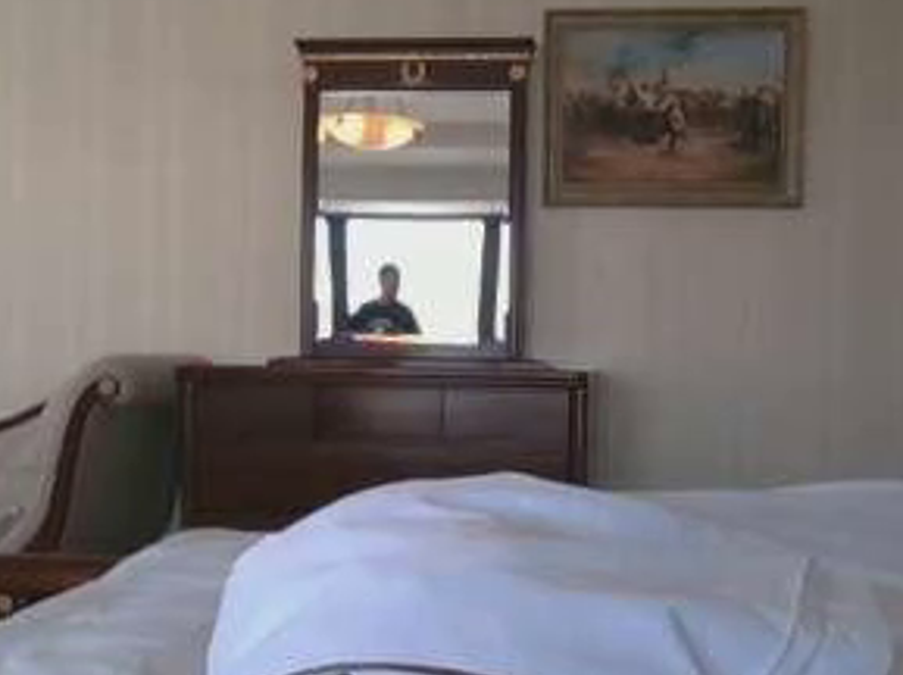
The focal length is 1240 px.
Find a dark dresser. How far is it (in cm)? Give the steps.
Pixel: (295, 432)
Opposite edges: (184, 447), (587, 438)
Apparent size = √((587 - 184)² + (447 - 438)²) = 403 px
Real size ≈ 114.5 cm
Depth = focal length × real size / apparent size = 1240 × 114.5 / 403 = 352.3 cm
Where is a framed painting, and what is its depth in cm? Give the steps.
Pixel: (670, 101)
Opposite edges: (548, 107), (798, 107)
Apparent size = 798 - 548 = 250 px
Real size ≈ 77.1 cm
Depth = focal length × real size / apparent size = 1240 × 77.1 / 250 = 382.4 cm
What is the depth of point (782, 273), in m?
3.817
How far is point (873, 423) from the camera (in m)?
3.812
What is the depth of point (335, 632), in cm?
59.8
